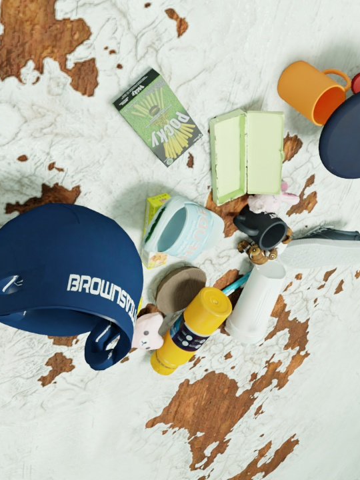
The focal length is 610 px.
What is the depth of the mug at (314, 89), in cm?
107.2
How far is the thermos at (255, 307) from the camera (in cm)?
138.0
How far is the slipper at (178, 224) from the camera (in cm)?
107.9
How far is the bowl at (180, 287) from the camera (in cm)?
122.4
